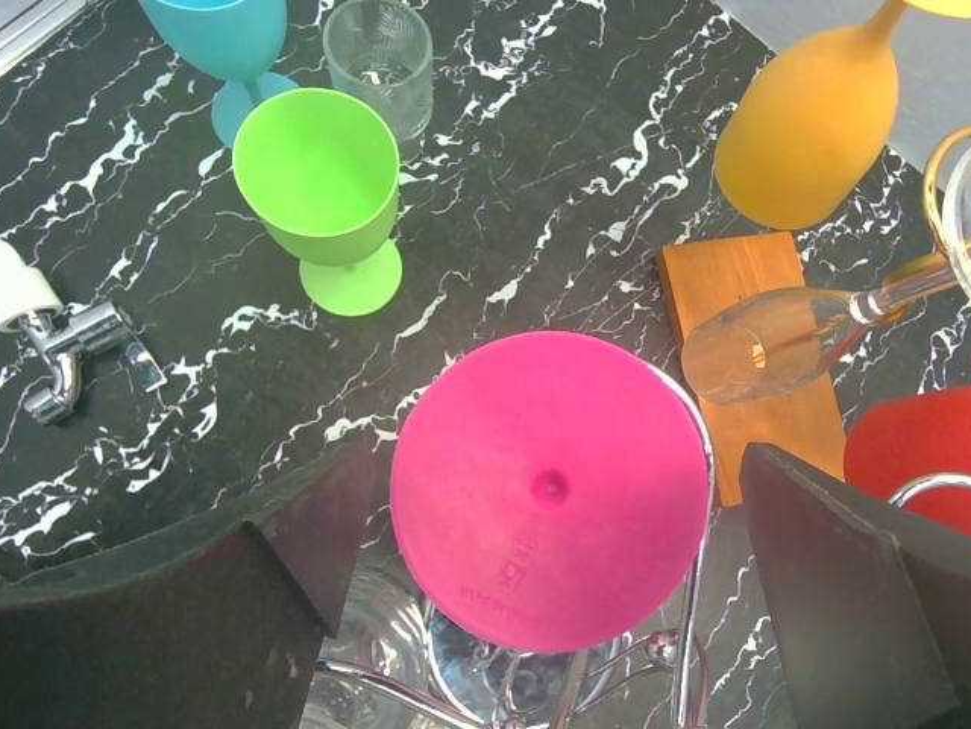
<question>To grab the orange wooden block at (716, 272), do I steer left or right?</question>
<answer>Right.</answer>
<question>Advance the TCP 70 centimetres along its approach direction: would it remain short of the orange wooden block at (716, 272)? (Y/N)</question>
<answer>N.</answer>
